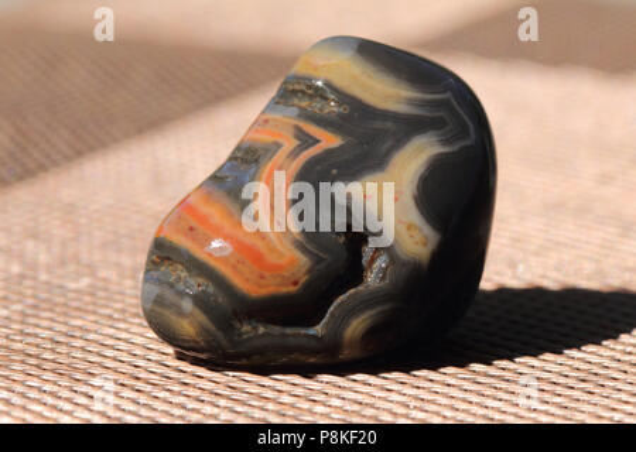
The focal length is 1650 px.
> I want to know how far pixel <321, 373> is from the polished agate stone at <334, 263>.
distance from pixel <321, 373> to the polished agate stone at <334, 263> is roughly 1.2 cm
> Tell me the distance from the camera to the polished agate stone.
In this image, the depth of the polished agate stone is roughly 16.4 cm.
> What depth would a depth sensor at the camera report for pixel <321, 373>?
In this image, the depth of pixel <321, 373> is roughly 16.9 cm.
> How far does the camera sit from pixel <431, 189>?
Relative to the camera, pixel <431, 189> sits at a depth of 16.5 cm.
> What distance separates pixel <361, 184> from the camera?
The distance from the camera to pixel <361, 184> is 16.4 cm.
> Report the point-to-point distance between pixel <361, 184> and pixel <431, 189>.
Pixel <431, 189> lies at a distance from pixel <361, 184> of about 0.7 cm.
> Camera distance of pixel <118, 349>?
From the viewpoint of this photo, pixel <118, 349> is 17.8 cm away.
